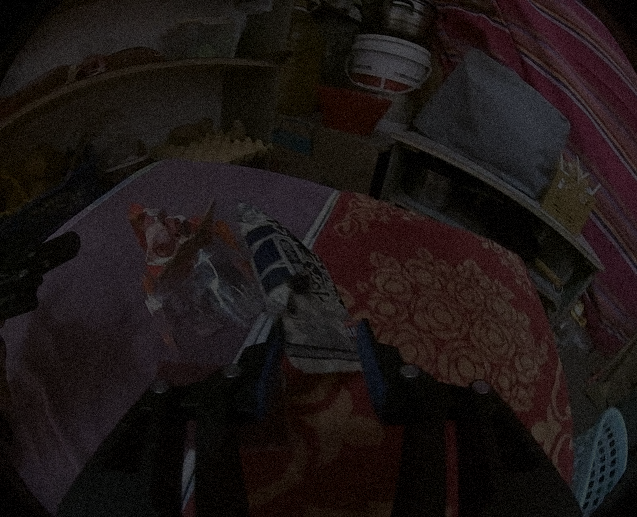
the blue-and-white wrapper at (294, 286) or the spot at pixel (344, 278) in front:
the blue-and-white wrapper at (294, 286)
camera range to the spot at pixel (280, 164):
70.9 centimetres
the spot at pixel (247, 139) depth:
67.0 centimetres
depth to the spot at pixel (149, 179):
32.1 centimetres
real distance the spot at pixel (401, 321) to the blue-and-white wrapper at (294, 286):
11.8 centimetres
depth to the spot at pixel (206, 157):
54.3 centimetres
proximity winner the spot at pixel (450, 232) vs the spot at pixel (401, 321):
the spot at pixel (401, 321)
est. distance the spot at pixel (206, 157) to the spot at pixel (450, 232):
57.7 centimetres
